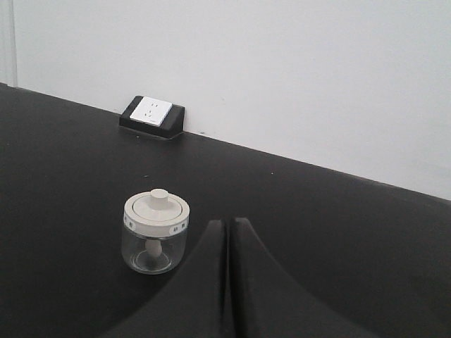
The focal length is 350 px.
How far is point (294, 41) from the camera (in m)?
0.806
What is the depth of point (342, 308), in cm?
44.5
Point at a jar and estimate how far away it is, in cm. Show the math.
Location: (156, 214)
Edge pixels: (150, 274), (158, 188)
Apparent span = √((158 − 150)² + (274 − 188)²) = 86 px
True span ≈ 10.6 cm
Distance = focal length × true span / apparent span = 350 × 10.6 / 86 = 43.1 cm
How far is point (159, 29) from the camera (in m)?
0.900
